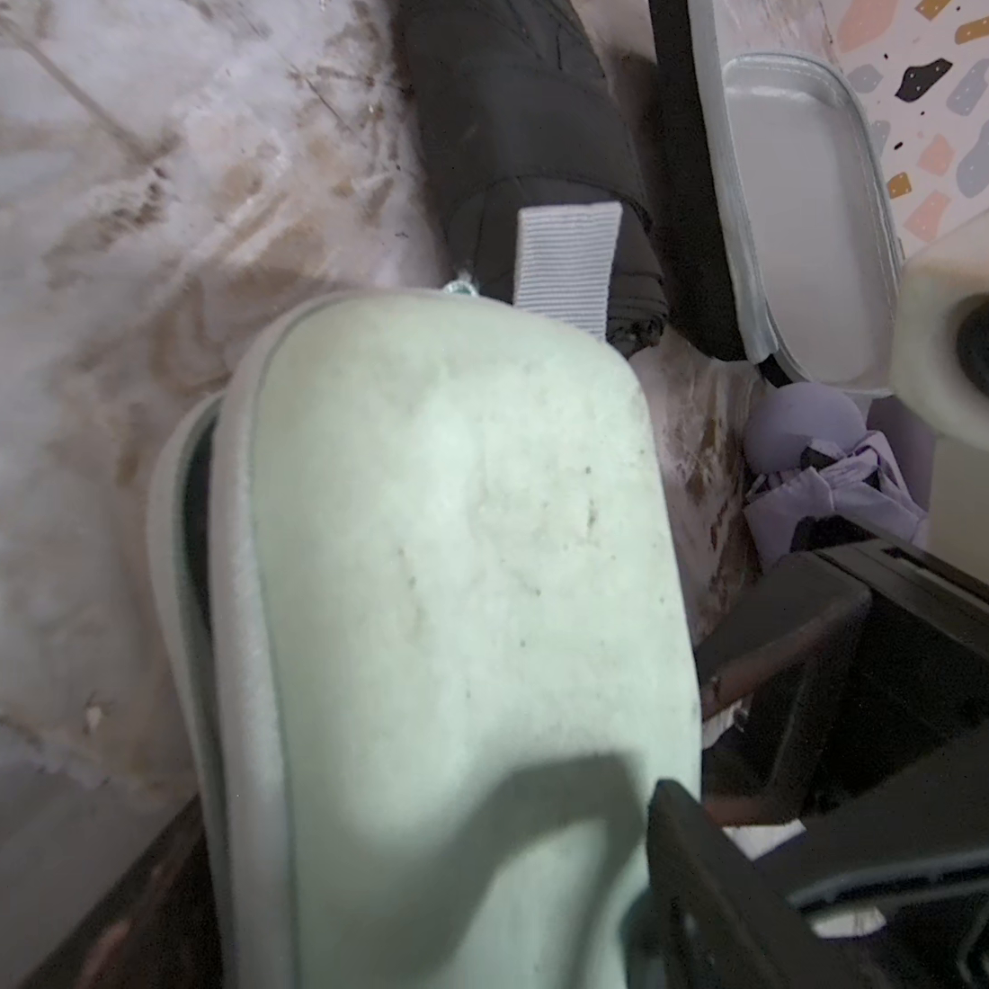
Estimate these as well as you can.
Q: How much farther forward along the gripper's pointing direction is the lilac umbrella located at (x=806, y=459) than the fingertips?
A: ~136 mm.
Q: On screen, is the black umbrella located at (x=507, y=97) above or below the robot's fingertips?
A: Above.
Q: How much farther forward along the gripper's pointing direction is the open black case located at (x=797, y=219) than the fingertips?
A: ~268 mm.
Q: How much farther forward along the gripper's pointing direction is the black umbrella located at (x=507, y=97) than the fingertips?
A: ~102 mm.
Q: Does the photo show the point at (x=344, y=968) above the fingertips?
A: No.
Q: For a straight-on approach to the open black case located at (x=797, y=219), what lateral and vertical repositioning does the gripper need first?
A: Right: 181 mm, then up: 55 mm.
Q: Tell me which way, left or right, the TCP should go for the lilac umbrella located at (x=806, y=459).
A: Right.
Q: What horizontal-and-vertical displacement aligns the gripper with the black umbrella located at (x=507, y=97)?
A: Right: 15 mm, then up: 97 mm.
